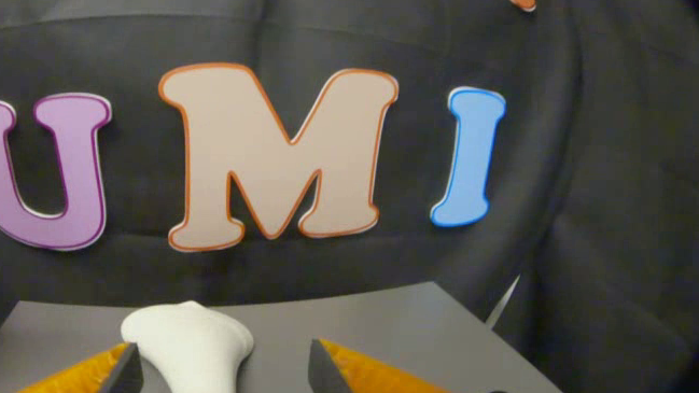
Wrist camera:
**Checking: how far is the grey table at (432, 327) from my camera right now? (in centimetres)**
around 41.1 centimetres

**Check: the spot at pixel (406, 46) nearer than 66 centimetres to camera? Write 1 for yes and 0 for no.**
1

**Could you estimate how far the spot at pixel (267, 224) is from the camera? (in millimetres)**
around 513 millimetres

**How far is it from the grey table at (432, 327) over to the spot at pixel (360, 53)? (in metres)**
around 0.441 metres

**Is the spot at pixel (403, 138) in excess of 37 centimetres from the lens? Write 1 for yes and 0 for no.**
1

